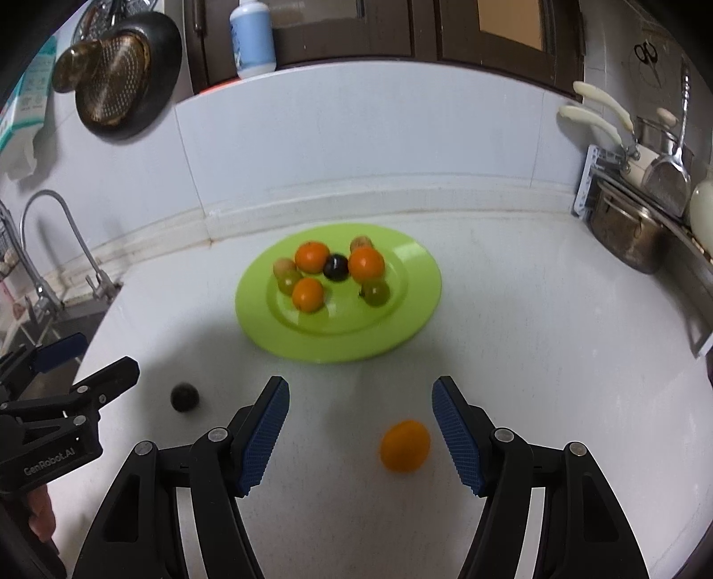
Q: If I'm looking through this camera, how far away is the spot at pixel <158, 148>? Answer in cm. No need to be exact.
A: 29 cm
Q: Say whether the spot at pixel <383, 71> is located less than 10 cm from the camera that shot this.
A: no
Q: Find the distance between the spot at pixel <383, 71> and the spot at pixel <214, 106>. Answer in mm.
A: 240 mm
